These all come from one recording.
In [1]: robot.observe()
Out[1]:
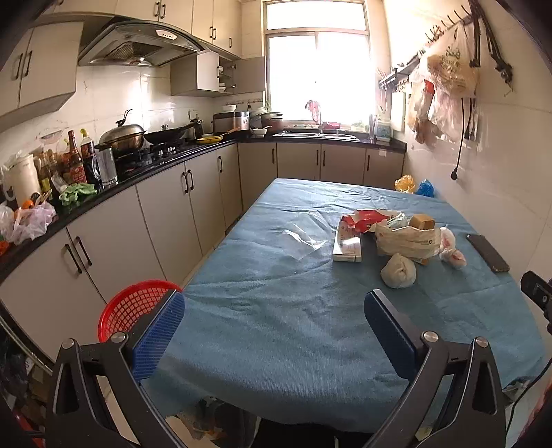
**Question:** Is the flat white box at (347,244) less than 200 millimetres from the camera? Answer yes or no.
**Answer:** no

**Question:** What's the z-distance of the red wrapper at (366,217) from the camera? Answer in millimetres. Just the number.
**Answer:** 353

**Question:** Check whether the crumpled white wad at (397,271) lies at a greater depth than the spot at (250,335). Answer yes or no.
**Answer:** yes

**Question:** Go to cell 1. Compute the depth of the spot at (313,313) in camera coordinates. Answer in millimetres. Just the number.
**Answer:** 261

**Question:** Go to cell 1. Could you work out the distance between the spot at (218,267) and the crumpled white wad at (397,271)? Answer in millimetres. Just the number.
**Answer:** 285

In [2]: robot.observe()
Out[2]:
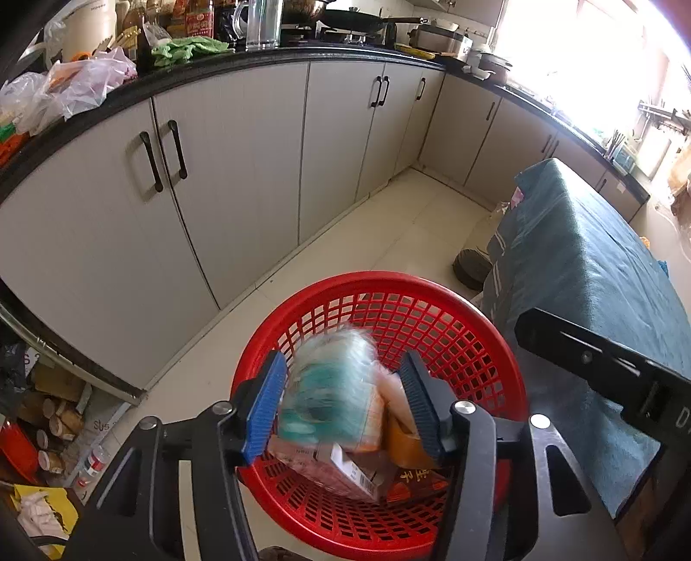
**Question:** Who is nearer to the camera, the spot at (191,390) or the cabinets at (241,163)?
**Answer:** cabinets at (241,163)

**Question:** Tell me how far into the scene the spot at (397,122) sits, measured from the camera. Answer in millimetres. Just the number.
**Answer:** 1026

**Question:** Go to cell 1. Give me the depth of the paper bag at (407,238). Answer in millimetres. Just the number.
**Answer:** 295

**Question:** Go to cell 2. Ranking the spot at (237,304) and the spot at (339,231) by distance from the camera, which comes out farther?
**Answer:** spot at (339,231)

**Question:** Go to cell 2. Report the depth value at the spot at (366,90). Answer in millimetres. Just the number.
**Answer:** 707

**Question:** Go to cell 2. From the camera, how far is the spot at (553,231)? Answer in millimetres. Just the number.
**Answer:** 267

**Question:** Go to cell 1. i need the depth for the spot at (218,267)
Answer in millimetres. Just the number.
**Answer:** 342

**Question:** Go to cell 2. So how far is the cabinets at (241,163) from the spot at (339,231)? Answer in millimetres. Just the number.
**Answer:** 671

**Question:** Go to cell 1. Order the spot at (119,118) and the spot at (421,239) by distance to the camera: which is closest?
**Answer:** spot at (421,239)

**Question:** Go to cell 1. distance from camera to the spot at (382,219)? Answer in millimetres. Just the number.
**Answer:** 351

